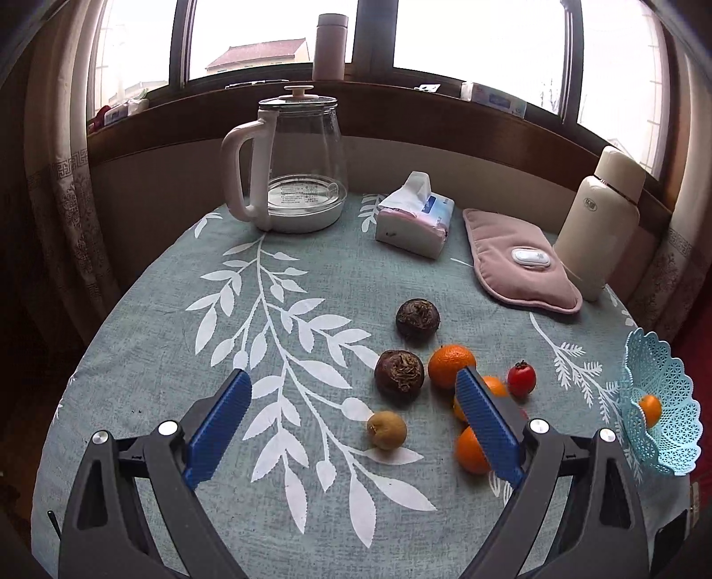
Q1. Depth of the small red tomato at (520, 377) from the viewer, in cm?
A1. 20.1 cm

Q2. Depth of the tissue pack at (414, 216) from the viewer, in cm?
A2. 33.9 cm

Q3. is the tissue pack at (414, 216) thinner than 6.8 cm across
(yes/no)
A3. No

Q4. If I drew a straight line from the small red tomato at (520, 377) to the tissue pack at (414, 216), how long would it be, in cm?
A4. 23.2 cm

